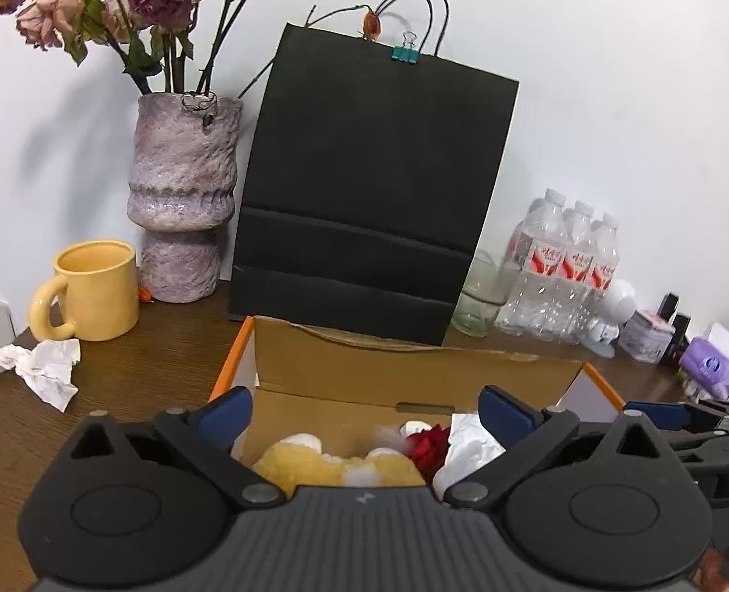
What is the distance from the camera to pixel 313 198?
347mm

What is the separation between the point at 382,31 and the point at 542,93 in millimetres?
242

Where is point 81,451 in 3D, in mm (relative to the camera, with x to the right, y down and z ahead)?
(-72, 39, 62)

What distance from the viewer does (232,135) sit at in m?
0.339

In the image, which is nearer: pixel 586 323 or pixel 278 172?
pixel 278 172

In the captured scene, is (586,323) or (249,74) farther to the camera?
(586,323)

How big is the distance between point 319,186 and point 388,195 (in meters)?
0.070

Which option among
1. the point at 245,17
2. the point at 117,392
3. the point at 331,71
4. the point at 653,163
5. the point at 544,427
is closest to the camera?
the point at 544,427

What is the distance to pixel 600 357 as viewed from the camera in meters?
0.507

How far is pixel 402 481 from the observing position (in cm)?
17.0

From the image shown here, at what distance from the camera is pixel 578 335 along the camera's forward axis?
0.543 meters

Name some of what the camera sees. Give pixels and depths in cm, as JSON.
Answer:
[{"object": "black paper bag", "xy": [368, 197], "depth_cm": 35.1}, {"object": "single yellow mug", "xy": [94, 290], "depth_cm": 26.2}, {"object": "open cardboard box", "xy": [416, 364], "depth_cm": 29.3}, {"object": "worktop", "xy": [144, 364], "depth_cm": 28.0}]

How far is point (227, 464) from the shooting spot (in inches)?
2.64

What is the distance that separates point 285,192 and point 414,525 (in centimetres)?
33.6

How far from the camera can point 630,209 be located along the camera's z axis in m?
0.487

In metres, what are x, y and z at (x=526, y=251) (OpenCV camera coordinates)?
(0.229, -0.063, 0.465)

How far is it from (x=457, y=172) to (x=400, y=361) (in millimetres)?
199

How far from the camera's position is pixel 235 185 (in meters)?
0.391
